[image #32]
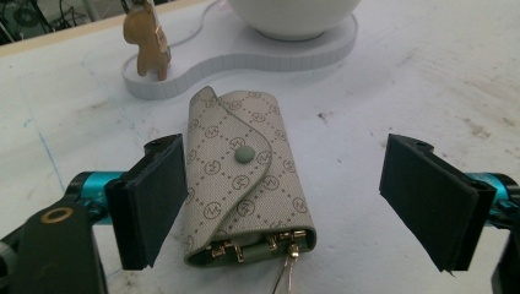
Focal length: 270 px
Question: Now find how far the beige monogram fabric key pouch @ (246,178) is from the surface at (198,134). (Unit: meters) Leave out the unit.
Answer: 0.044

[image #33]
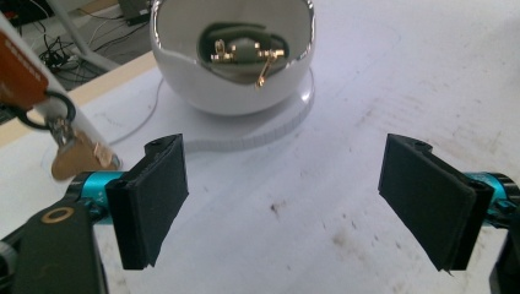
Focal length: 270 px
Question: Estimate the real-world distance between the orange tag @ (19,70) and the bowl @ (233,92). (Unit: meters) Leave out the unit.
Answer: 0.119

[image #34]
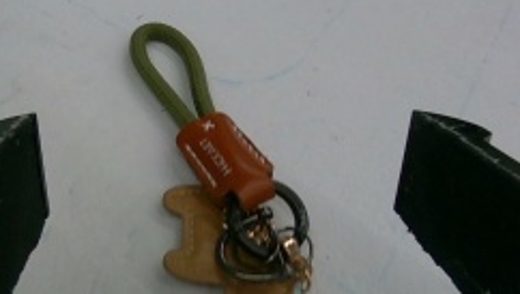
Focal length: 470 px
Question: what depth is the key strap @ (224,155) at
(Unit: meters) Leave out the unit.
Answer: 0.159

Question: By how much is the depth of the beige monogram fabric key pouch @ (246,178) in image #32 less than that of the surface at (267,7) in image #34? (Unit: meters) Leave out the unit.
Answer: 0.110

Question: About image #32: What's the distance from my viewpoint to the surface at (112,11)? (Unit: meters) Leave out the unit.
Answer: 1.766

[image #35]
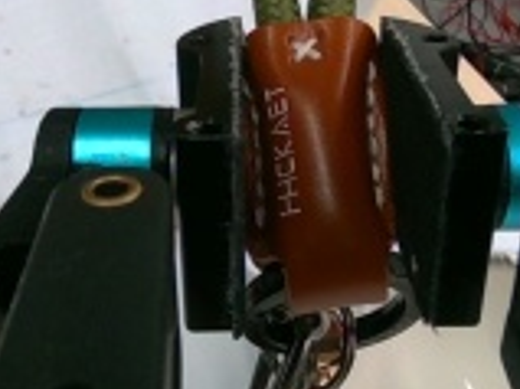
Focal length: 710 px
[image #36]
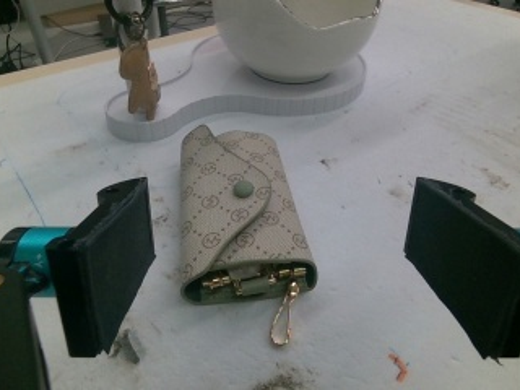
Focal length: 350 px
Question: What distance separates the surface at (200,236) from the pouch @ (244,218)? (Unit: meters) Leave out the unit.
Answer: 0.022

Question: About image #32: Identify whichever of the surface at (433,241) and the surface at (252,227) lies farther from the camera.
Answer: surface at (252,227)

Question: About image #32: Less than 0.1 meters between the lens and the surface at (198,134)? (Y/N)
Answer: N

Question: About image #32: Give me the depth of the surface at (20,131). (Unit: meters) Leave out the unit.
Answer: 0.189

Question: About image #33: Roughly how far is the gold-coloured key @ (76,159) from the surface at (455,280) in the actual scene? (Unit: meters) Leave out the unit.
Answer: 0.251

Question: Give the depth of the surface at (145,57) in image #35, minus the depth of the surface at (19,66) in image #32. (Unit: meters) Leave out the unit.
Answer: 0.135

